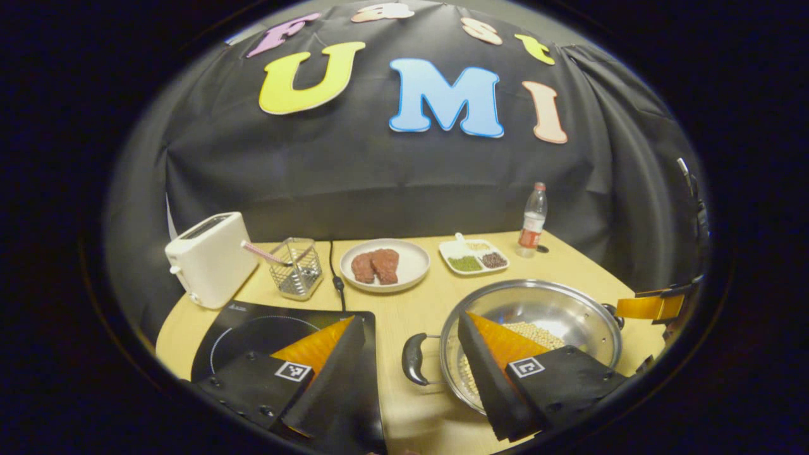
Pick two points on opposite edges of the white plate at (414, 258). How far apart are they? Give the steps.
Real size: about 21.7 cm
Edges: (340, 268), (430, 263)
Size in pixels = sqrt((430 - 340)^2 + (268 - 263)^2) = 90 px
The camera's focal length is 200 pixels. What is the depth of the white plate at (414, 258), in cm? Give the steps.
Depth = focal length * real size / size in pixels = 200 * 21.7 / 90 = 48.2 cm
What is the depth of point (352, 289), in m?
0.409
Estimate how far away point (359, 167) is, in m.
0.531
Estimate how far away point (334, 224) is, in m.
0.597
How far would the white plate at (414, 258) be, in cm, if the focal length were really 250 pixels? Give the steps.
Depth = focal length * real size / size in pixels = 250 * 21.7 / 90 = 60.3 cm
